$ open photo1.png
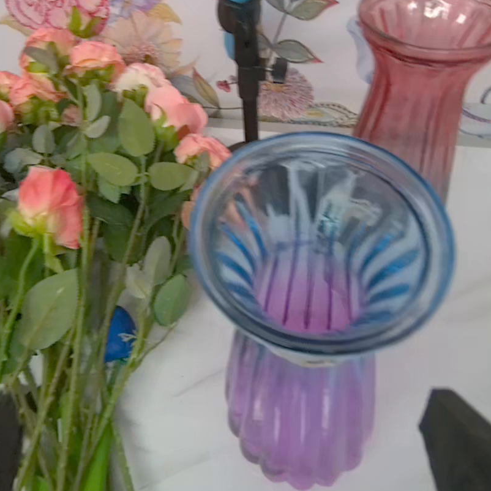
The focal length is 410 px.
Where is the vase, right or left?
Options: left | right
right
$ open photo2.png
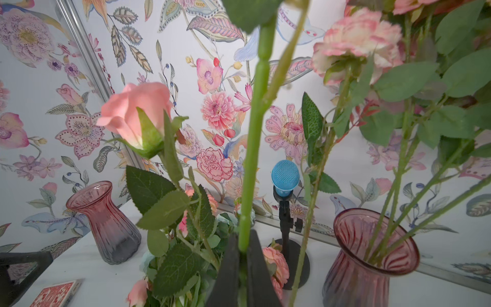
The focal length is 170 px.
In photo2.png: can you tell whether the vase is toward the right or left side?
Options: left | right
left
